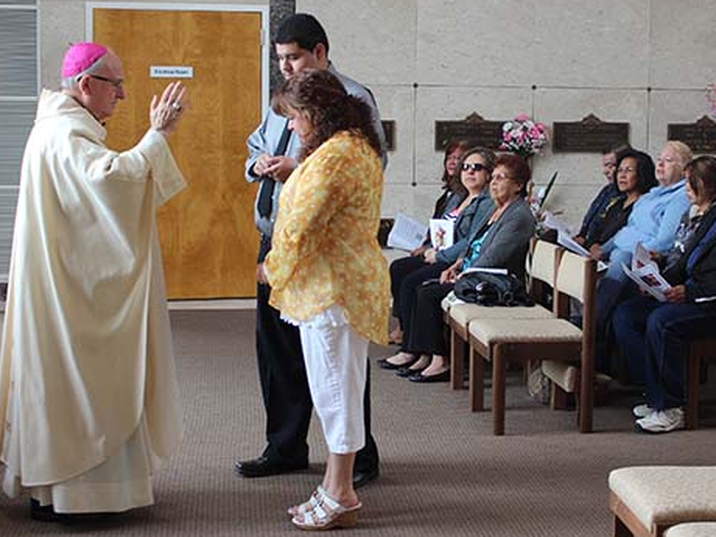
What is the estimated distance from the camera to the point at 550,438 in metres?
5.67

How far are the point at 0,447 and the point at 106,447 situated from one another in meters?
0.39

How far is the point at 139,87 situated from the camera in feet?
31.1

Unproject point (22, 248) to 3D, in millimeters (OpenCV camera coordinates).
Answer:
(-1069, -65, 4186)

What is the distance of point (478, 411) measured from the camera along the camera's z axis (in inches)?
243

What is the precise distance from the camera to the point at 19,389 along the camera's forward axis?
165 inches

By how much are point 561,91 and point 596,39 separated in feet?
1.55

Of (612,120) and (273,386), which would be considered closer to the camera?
(273,386)

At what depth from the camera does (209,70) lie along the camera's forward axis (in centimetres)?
953

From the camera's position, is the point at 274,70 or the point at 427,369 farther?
the point at 274,70

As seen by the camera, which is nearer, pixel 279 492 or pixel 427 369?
pixel 279 492

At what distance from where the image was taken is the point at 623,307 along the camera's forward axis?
613 cm

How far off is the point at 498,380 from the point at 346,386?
166 cm

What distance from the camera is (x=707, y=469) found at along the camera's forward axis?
3477mm

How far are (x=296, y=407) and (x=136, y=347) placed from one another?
2.62 ft

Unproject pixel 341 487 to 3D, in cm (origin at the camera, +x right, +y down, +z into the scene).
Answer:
(-5, 72, 426)

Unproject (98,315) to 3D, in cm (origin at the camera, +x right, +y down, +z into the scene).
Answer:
(-83, 15, 422)

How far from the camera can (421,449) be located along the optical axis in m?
5.43

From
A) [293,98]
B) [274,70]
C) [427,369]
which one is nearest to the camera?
[293,98]

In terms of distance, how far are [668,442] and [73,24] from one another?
5720 millimetres

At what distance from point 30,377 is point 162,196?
72 cm

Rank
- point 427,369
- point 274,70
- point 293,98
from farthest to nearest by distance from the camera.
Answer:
point 274,70 > point 427,369 > point 293,98

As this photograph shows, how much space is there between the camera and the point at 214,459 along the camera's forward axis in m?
5.19
